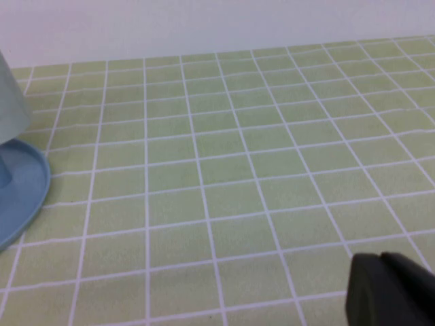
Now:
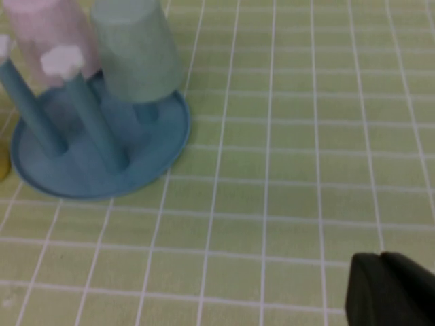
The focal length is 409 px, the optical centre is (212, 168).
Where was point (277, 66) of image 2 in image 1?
[151, 115]
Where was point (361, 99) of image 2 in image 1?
[240, 133]
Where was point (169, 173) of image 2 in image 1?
[22, 242]
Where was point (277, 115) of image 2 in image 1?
[155, 159]
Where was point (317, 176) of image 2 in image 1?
[204, 212]
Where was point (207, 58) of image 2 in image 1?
[73, 117]
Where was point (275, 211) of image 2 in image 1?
[159, 259]
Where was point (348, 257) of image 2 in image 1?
[251, 294]
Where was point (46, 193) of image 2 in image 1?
out of view
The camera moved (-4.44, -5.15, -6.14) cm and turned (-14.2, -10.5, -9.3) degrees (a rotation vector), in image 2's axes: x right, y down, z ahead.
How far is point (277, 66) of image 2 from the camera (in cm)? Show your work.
In image 1: (151, 115)
Lens distortion: small
With the camera's turn undone = (151, 115) rotated by (14.2, 10.5, 9.3) degrees = (243, 4)
Parallax in y = 4 - 66 = -62 px
Pixels from centre = 4 - 168 = -164 px
Depth = (focal length * move down - pixels from centre * move ahead) / parallax = (409 * (-5.15) - (-164) * (-6.14)) / (-62) = (-2106.35 - 1006.96) / (-62) = -3113.31 / (-62) = 50.2 cm
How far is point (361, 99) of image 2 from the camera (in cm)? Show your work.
In image 1: (240, 133)
Lens distortion: small
With the camera's turn undone = (240, 133) rotated by (14.2, 10.5, 9.3) degrees = (335, 36)
Parallax in y = 36 - 99 = -63 px
Pixels from centre = 36 - 168 = -132 px
Depth = (focal length * move down - pixels from centre * move ahead) / parallax = (409 * (-5.15) - (-132) * (-6.14)) / (-63) = (-2106.35 - 810.48) / (-63) = -2916.83 / (-63) = 46.3 cm
